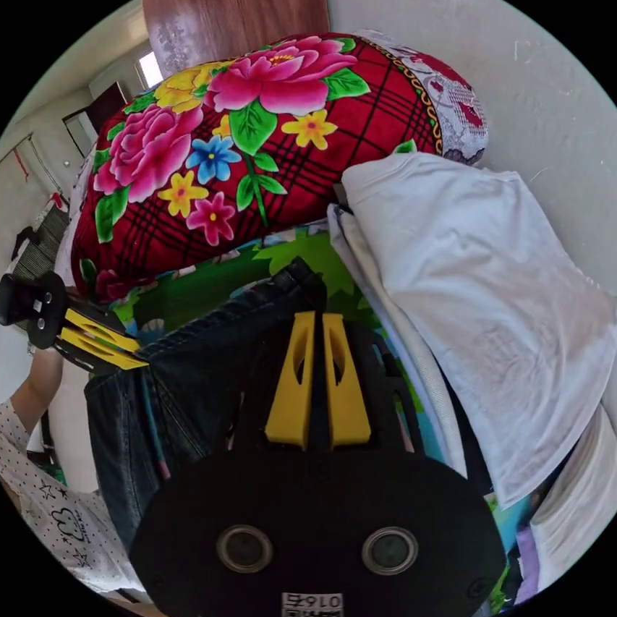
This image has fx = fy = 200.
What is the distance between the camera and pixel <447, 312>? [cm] ~14.7 centimetres.
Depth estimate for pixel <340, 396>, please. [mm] ~70 millimetres.
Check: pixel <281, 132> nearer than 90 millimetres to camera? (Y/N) N.
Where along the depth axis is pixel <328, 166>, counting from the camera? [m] ~0.241 metres.
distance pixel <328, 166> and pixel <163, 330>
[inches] ~13.0 inches.
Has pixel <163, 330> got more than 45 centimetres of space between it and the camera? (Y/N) N.
